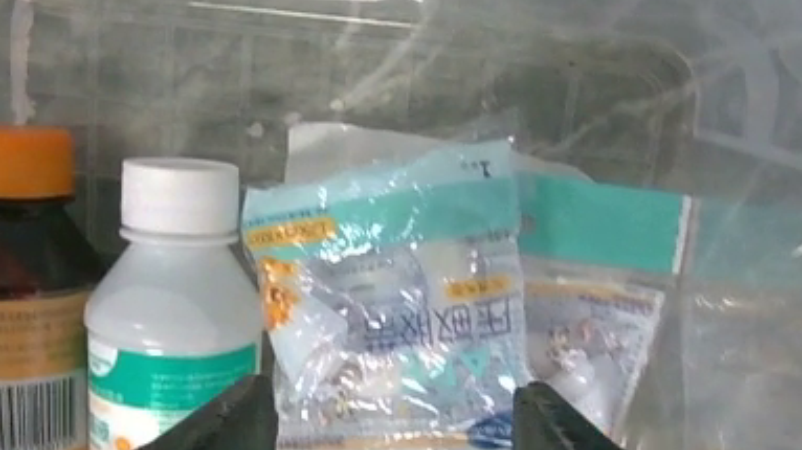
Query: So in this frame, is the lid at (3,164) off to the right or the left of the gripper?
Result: left
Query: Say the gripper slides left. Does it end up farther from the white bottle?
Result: No
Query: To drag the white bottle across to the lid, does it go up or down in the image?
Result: up
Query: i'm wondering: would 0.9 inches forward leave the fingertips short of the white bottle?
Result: Yes
